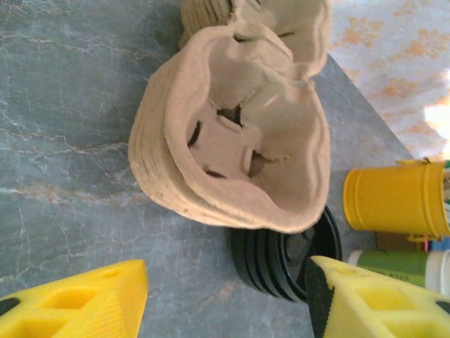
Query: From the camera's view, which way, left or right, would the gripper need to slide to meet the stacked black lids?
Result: right
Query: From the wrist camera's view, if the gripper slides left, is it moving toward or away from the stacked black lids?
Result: away from
